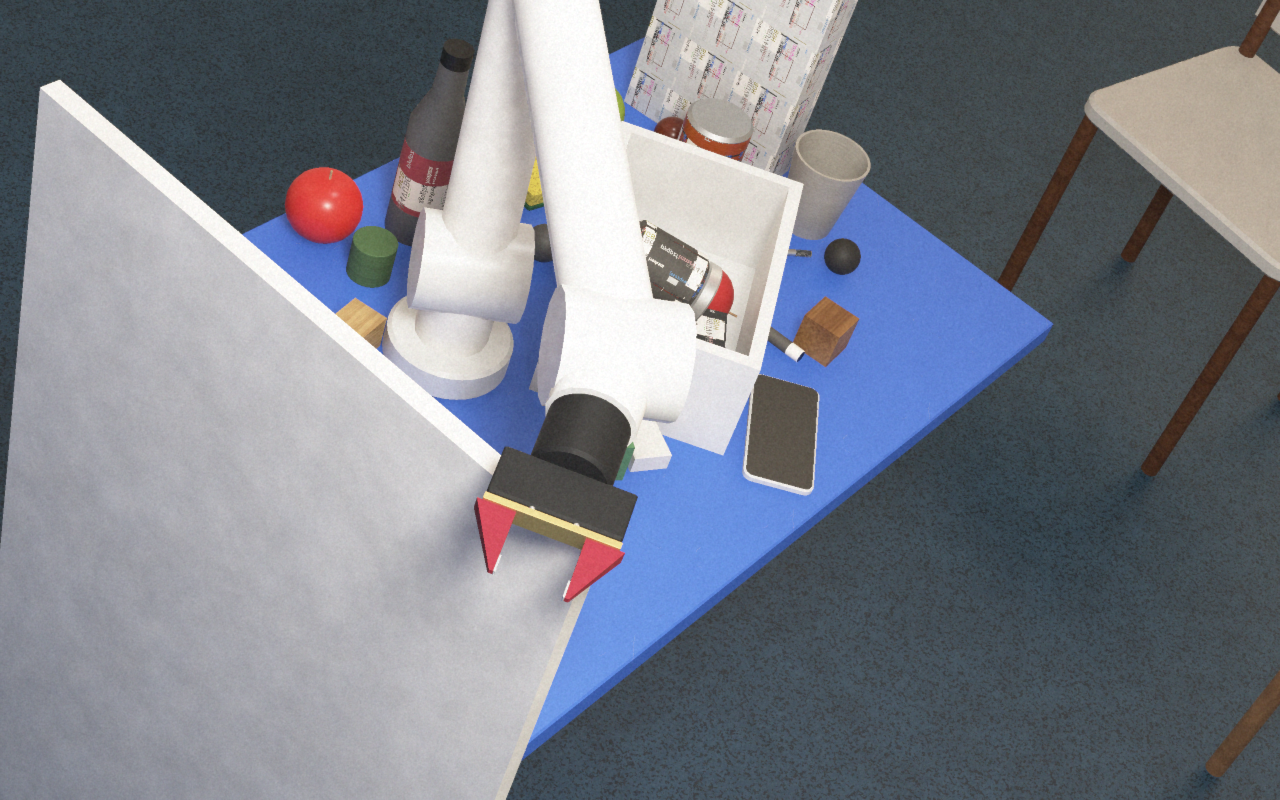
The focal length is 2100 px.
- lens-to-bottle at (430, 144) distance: 6.7 feet.
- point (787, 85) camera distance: 7.4 feet.
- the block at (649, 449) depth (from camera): 6.6 feet.
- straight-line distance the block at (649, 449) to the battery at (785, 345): 0.8 feet.
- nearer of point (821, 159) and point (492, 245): Point (492, 245).
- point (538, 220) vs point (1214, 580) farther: Point (1214, 580).
